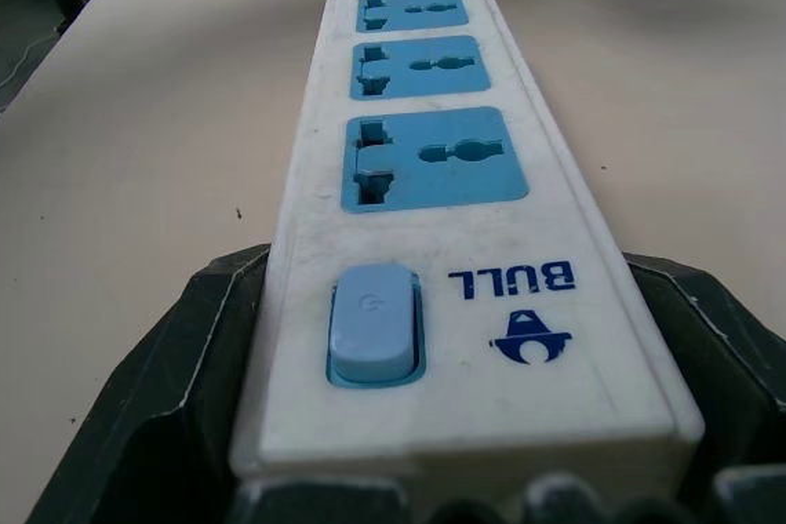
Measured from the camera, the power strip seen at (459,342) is 7 cm away.
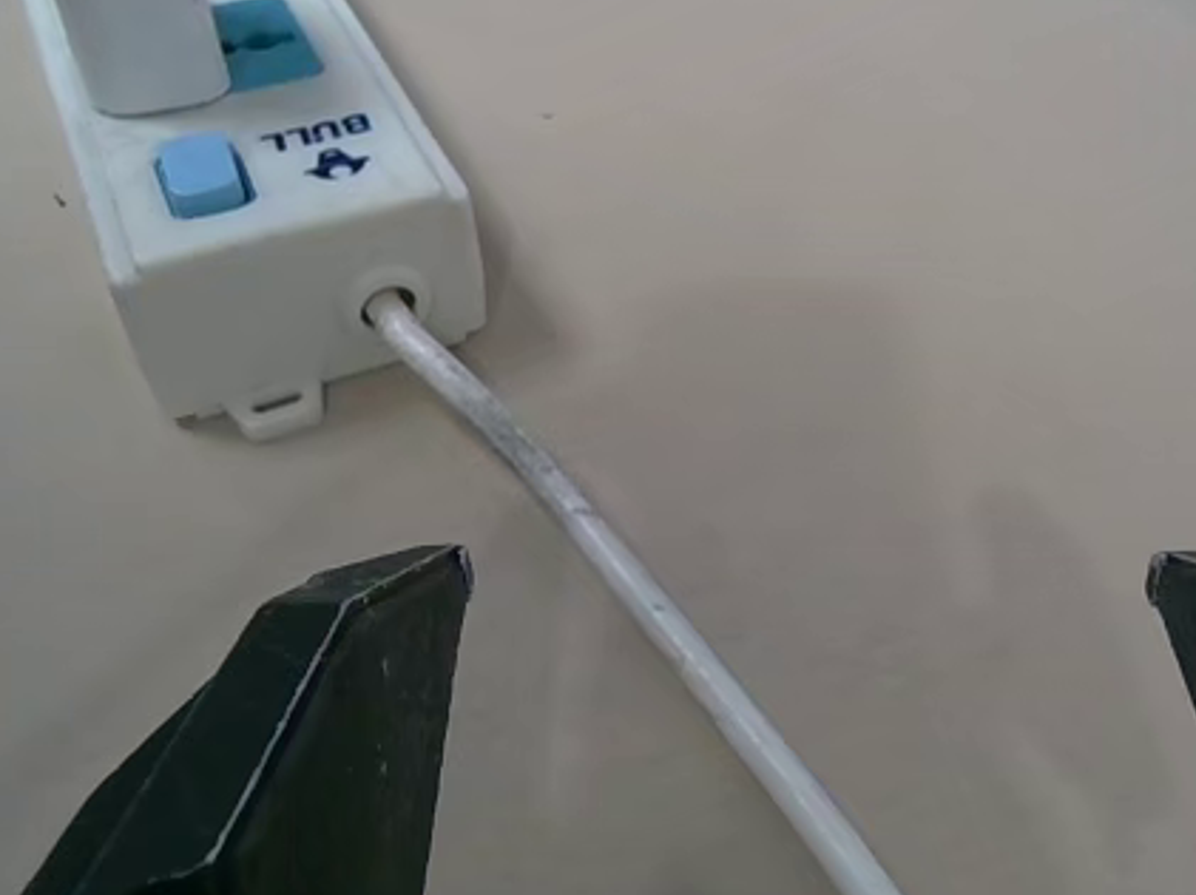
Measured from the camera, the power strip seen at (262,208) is 18 cm away.
